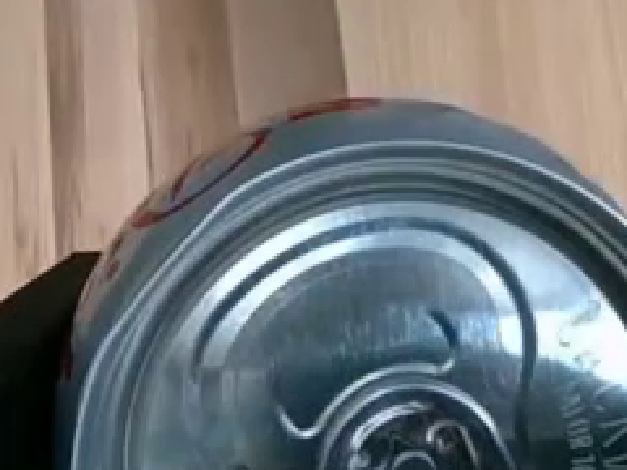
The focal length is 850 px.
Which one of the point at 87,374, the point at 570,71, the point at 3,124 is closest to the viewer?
the point at 87,374

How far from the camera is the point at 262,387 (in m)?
0.08

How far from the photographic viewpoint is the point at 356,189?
3.08 inches

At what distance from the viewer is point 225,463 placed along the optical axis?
0.08 m

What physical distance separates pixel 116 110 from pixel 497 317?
33.8 centimetres

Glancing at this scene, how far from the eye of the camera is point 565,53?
35.4 centimetres

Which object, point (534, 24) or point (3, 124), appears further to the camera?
point (3, 124)

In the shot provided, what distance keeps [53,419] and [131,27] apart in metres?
0.34

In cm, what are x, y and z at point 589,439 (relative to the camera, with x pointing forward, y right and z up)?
(8.1, 2.5, -1.9)

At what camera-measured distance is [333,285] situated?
79 millimetres

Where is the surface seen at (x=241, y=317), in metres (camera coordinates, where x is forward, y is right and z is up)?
(0.078, -0.007, -0.007)

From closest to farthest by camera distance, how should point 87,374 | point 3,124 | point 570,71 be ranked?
point 87,374, point 570,71, point 3,124

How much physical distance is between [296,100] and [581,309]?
0.32 metres

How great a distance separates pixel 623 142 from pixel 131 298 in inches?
12.32

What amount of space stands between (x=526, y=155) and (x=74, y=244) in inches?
13.08

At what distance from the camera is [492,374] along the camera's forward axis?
80mm

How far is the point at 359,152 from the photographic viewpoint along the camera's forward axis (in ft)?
0.25

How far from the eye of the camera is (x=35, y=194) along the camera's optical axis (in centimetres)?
38.9

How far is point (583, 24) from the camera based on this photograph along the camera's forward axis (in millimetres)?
355

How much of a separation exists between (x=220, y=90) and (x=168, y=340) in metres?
0.33

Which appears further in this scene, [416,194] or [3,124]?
[3,124]

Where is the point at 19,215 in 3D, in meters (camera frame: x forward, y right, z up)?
(0.388, -0.135, 0.009)

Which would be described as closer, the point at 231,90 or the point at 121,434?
the point at 121,434
